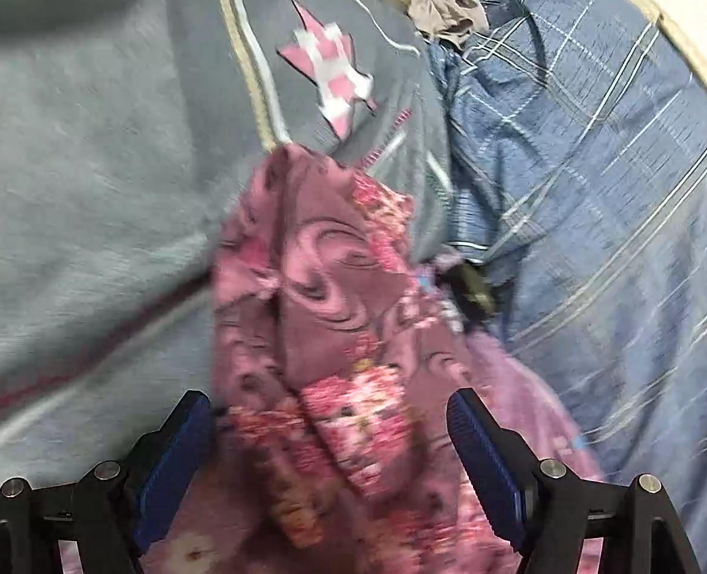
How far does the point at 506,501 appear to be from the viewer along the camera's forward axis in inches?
2.67

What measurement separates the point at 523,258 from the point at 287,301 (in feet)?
1.017

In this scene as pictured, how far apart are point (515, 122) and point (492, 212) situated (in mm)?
102

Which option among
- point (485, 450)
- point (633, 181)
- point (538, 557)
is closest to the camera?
point (538, 557)

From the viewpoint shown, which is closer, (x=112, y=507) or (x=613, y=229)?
(x=112, y=507)

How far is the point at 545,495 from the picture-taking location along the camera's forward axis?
0.208 ft

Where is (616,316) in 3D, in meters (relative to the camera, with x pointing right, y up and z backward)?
(0.289, -0.031, -0.329)

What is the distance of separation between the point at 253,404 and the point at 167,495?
4.6 centimetres

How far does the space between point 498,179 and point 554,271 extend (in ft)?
0.366

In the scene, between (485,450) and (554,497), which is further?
(485,450)

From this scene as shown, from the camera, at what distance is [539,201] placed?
33.4cm

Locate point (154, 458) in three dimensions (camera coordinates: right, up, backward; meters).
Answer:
(-0.044, -0.039, -0.068)

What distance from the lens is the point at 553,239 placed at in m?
0.339

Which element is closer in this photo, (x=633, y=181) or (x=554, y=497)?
(x=554, y=497)

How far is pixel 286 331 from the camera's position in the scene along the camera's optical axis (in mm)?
116

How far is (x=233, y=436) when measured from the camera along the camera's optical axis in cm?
10.7

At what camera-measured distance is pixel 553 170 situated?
1.075ft

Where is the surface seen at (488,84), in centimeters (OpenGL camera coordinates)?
(14.6, 21.4, -33.2)

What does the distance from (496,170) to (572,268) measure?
0.129 meters

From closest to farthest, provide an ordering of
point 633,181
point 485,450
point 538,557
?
point 538,557, point 485,450, point 633,181

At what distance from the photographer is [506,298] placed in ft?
1.215

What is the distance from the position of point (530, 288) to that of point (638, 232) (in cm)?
15.1

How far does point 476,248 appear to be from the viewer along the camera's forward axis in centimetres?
35.8
